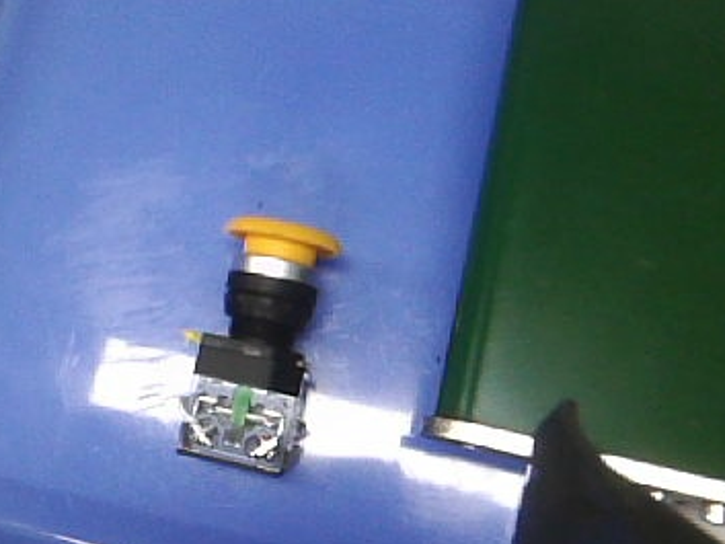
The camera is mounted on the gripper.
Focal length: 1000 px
<question>Find the depth of pixel (87, 399). Roughly is fine.</question>
<answer>Roughly 33 cm</answer>
<question>I'd like the distance from the camera to pixel (83, 526). Roughly is fine.</question>
<answer>Roughly 32 cm</answer>
<question>Tell me how far into the scene pixel (350, 290) sits, measured from the camera. Roughly is fine.</question>
<answer>Roughly 34 cm</answer>
<question>Range to pixel (157, 464)? Roughly is fine.</question>
<answer>Roughly 33 cm</answer>
<question>Report the point-to-point distance between pixel (350, 290) and pixel (93, 430). Roughly is fine.</question>
<answer>Roughly 10 cm</answer>
<question>Give me the direct distance from pixel (83, 526) to pixel (157, 464). Roughly is fine.</question>
<answer>Roughly 3 cm</answer>
